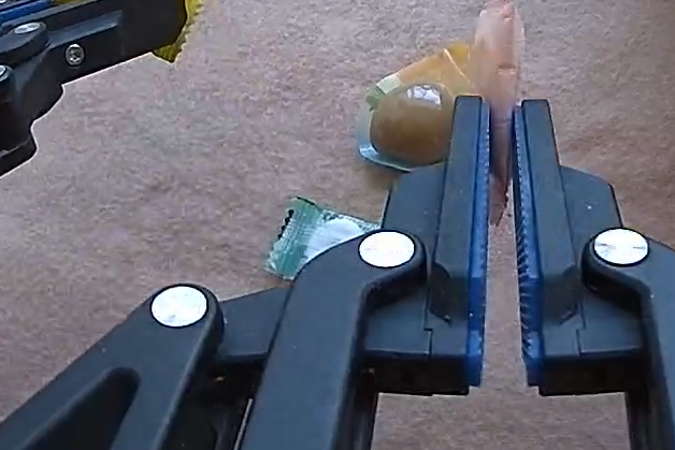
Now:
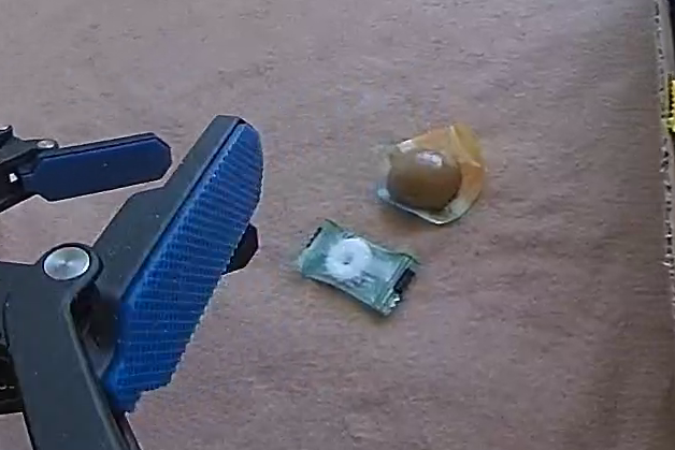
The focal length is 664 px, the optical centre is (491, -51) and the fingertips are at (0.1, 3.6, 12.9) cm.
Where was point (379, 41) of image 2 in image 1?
out of view
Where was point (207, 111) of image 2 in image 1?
[133, 77]
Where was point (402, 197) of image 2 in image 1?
[394, 152]
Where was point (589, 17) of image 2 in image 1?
out of view
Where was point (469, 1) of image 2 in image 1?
out of view
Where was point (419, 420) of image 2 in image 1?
out of view
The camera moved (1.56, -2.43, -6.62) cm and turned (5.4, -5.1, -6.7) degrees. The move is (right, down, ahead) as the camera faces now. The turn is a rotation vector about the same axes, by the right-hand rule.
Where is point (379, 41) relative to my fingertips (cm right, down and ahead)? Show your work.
Match in image 1: out of view, so can't triangulate
Depth by eye ~ 32.5 cm
Right of the camera ~ -5.6 cm
Down from the camera ~ 4.6 cm
Offset = (right, down, depth) - fingertips = (-5.6, 4.6, 32.5) - (0.1, 3.6, 12.9) = (-5.7, 1.0, 19.6) cm
Between the fingers? no
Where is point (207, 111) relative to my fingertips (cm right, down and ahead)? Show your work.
Match in image 1: (133, 77)
Lens distortion: too large to triangulate
Depth by eye ~ 30.1 cm
Right of the camera ~ -14.1 cm
Down from the camera ~ 8.1 cm
Offset = (right, down, depth) - fingertips = (-14.1, 8.1, 30.1) - (0.1, 3.6, 12.9) = (-14.2, 4.5, 17.2) cm
Between the fingers? no
